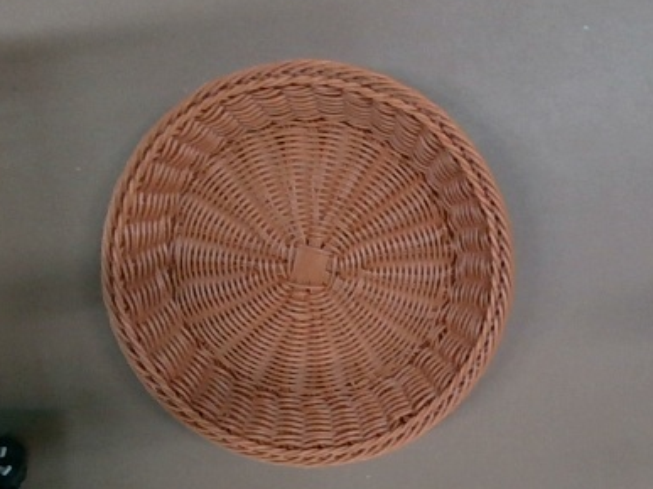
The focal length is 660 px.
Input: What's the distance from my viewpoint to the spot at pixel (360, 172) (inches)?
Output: 19.4 in
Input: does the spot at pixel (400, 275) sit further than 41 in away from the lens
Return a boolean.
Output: false
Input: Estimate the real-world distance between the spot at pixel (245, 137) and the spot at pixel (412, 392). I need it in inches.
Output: 9.1 in
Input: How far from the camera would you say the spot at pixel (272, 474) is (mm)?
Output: 543 mm
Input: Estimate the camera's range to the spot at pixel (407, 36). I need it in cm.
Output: 49.4 cm
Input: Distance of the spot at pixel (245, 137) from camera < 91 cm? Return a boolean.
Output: true
